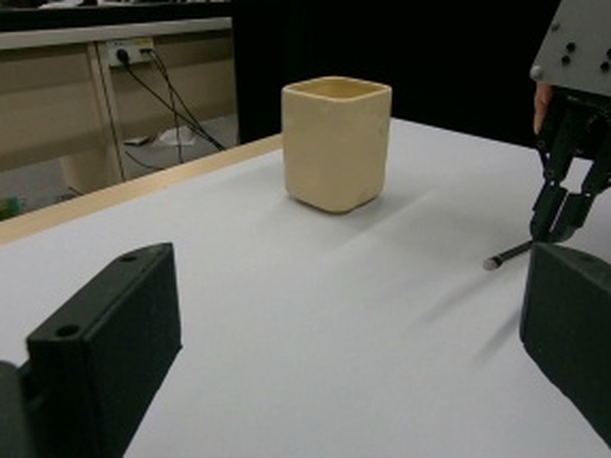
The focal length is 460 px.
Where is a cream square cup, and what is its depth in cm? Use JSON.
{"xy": [335, 107], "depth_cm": 39.8}
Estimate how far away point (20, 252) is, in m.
0.382
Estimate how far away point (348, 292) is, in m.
0.342
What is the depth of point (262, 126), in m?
1.301
